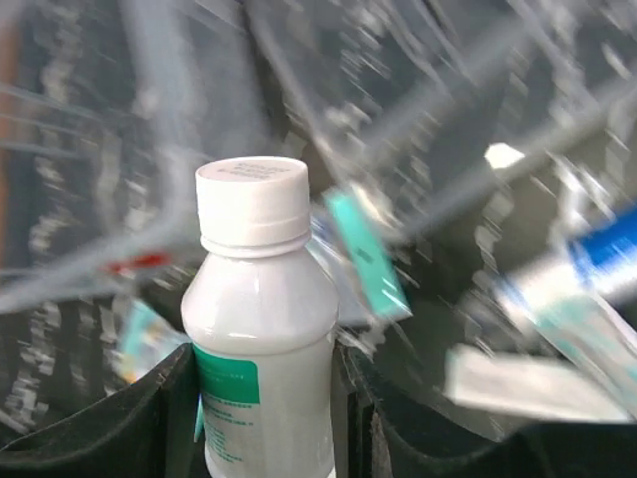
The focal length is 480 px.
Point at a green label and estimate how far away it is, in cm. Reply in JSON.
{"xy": [228, 380], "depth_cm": 12.7}
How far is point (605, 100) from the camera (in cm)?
22.7
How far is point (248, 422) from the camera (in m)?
0.132
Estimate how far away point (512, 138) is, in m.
0.250
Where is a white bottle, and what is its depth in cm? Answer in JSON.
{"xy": [259, 304], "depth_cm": 12.0}
